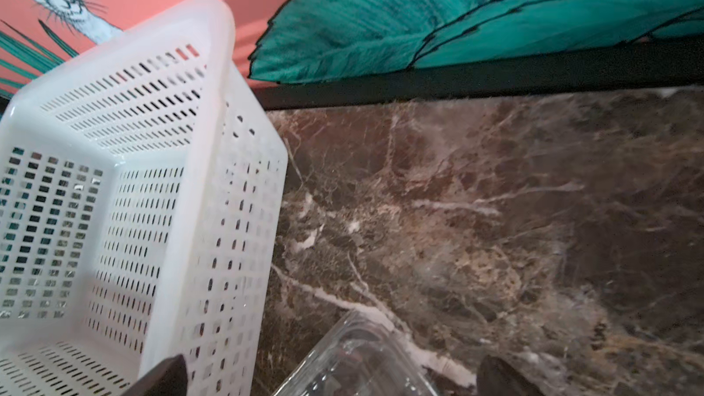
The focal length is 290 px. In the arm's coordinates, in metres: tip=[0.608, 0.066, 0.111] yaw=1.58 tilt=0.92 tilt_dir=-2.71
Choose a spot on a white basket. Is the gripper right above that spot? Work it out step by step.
White basket: at (121, 221)
Spot straight below the gripper: (402, 349)
Error right in the picture: about -0.312 m
Error up in the picture: about 0.111 m
Picture right, in the arm's axes = (cos(yaw), sin(yaw)) = (cos(1.58), sin(1.58)) = (-0.009, 1.000)
Picture up, in the arm's axes = (-sin(yaw), cos(yaw)) = (-1.000, -0.009)
Move = error right * picture right + error up * picture up = -0.312 * (-0.009, 1.000) + 0.111 * (-1.000, -0.009) = (-0.108, -0.313) m
Target = tip + move = (0.608, 0.066) + (-0.108, -0.313) = (0.500, -0.247) m
Length of the move = sqrt((-0.108)^2 + (-0.313)^2) = 0.331 m
Lined up (within 0.02 m)? 0.331 >= 0.02, so no
